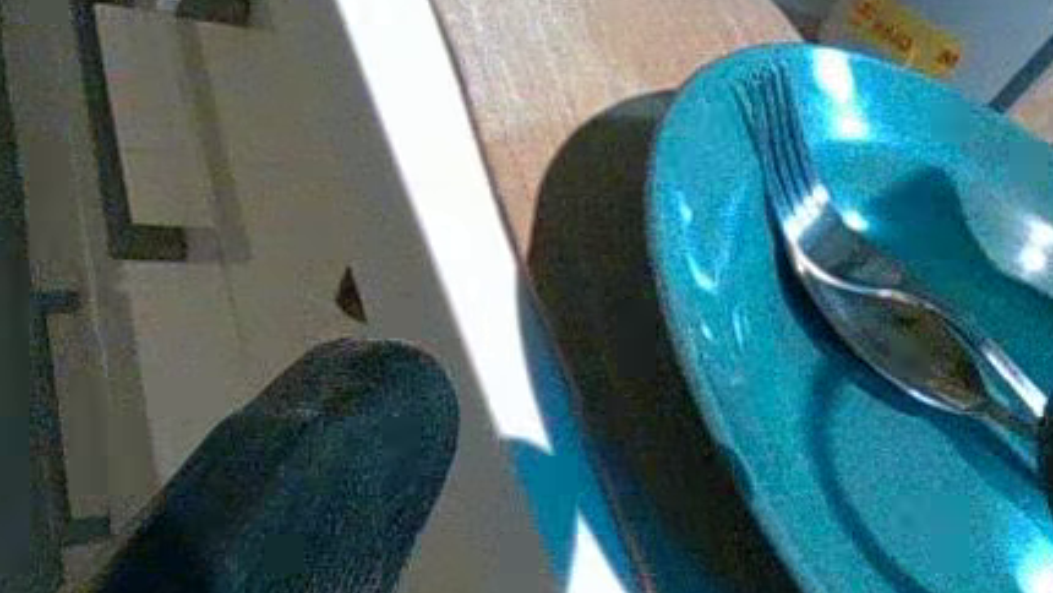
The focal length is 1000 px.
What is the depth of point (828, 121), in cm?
26.9
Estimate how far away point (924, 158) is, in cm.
29.1
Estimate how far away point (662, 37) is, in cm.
30.7
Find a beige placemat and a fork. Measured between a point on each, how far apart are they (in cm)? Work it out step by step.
Beige placemat: pixel (576, 6), depth ≈ 29.3 cm
Fork: pixel (897, 329), depth ≈ 24.0 cm
Gap in the image plane ≈ 12.5 cm
Depth gap = 29.3 − 24.0 = 5.3 cm
Distance = √(gap in the image plane² + depth gap²) = √(12.5² + 5.3²) = 13.6 cm
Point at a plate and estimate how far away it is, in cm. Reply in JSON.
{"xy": [904, 513], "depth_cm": 21.3}
